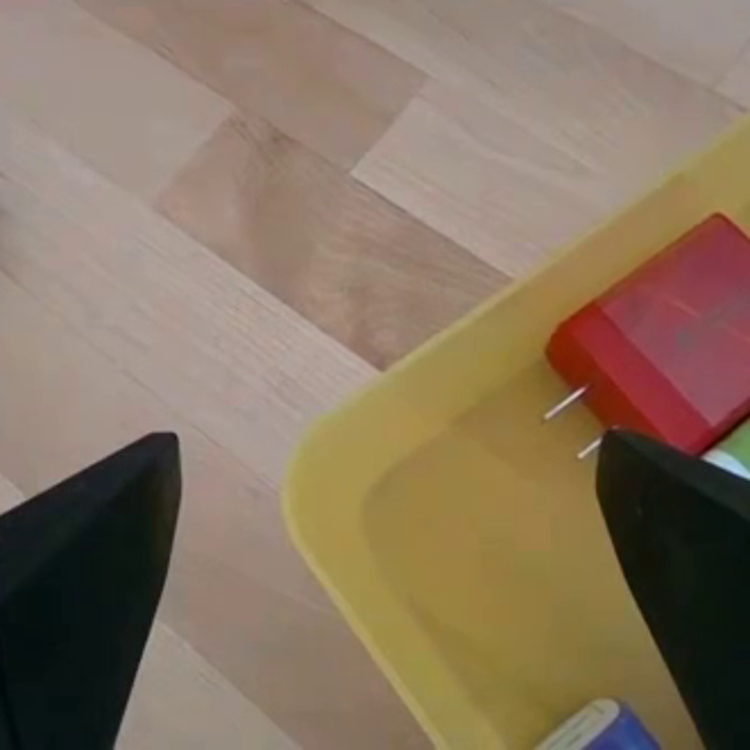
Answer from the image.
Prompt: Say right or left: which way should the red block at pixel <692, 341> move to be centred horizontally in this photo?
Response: left

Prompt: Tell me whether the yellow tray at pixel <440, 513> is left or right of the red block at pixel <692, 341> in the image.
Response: left

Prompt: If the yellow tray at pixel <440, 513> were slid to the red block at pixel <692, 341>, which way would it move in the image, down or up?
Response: up

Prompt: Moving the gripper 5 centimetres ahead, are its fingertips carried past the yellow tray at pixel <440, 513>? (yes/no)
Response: no

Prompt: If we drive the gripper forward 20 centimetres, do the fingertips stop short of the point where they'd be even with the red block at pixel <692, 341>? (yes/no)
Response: no

